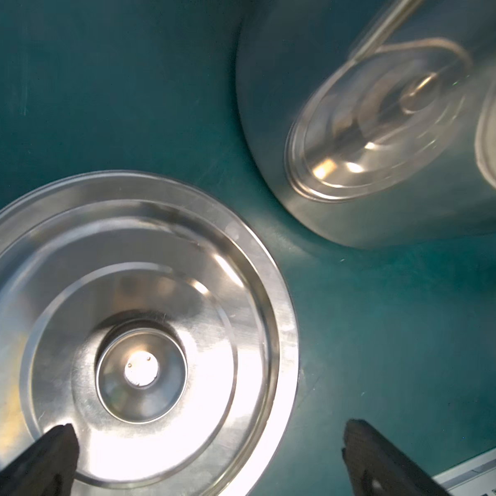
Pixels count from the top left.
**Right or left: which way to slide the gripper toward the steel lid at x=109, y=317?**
Left

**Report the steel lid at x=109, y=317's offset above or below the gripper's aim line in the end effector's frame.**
Down by 0.034 m

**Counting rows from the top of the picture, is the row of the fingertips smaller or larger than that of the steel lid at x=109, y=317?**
Larger

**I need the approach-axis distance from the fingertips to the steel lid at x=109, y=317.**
0.091 m

